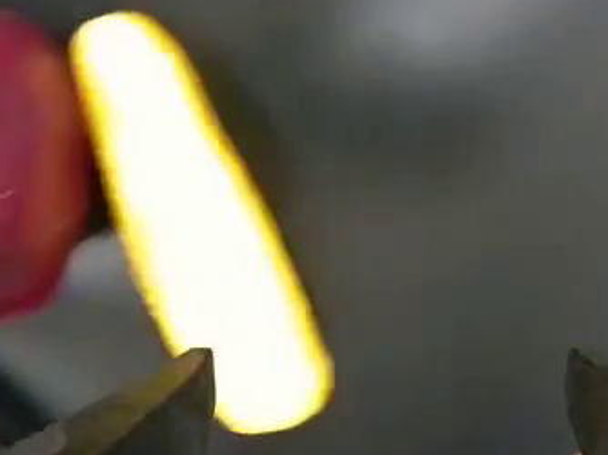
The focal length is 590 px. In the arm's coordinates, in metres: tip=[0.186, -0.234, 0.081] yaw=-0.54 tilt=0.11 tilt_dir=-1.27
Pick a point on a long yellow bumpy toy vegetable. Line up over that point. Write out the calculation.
Long yellow bumpy toy vegetable: at (215, 279)
Going straight down, the gripper lands at: (351, 221)
Gap right in the image ≈ -0.039 m
Gap up in the image ≈ -0.005 m
Image right, in the arm's axes = (cos(yaw), sin(yaw)) = (cos(-0.54), sin(-0.54)) = (0.858, -0.514)
Image up, in the arm's axes = (-sin(yaw), cos(yaw)) = (0.514, 0.858)
Move = gap right * image right + gap up * image up = -0.039 * (0.858, -0.514) + (-0.005) * (0.514, 0.858) = (-0.036, 0.016) m
New position = tip + move = (0.186, -0.234) + (-0.036, 0.016) = (0.150, -0.218) m
Distance to move = sqrt((-0.036)^2 + 0.016^2) = 0.039 m
Lined up before the move (within 0.02 m)? 0.039 >= 0.02, so no
